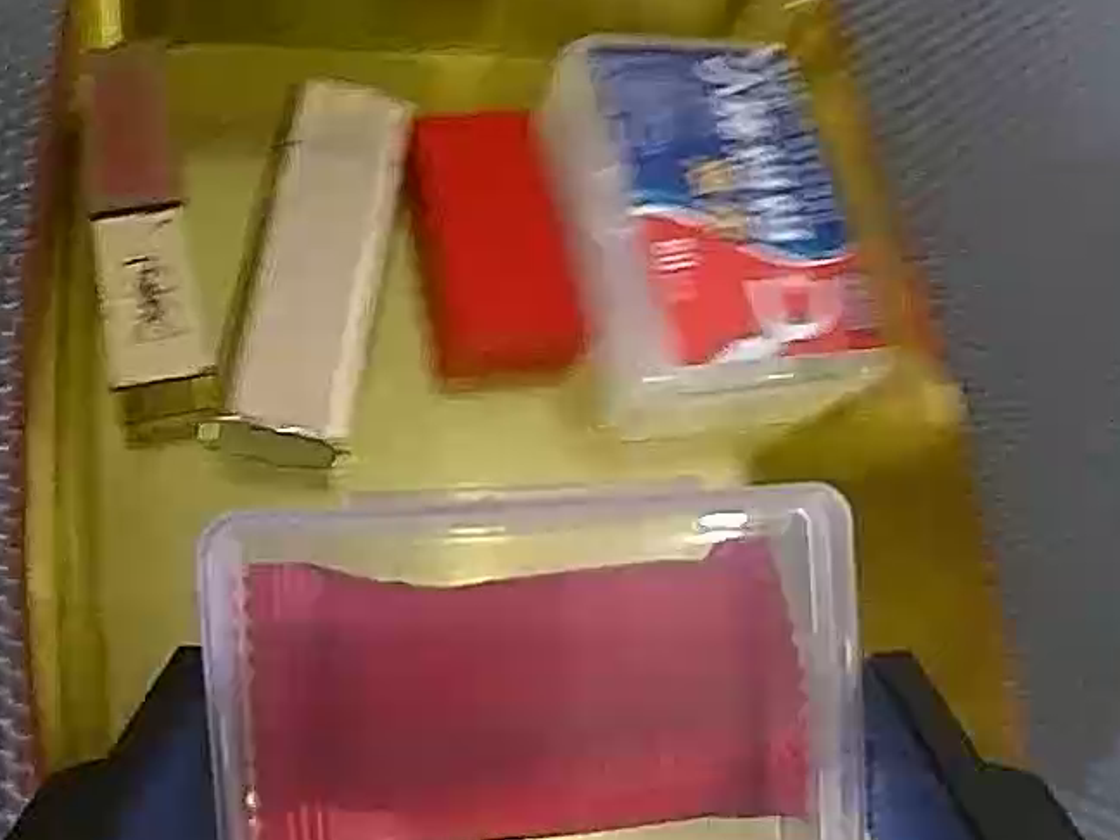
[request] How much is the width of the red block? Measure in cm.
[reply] About 3.3 cm across.
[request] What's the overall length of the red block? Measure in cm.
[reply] 6.4 cm.
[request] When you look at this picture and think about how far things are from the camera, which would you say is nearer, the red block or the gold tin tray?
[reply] The nearer one is the gold tin tray.
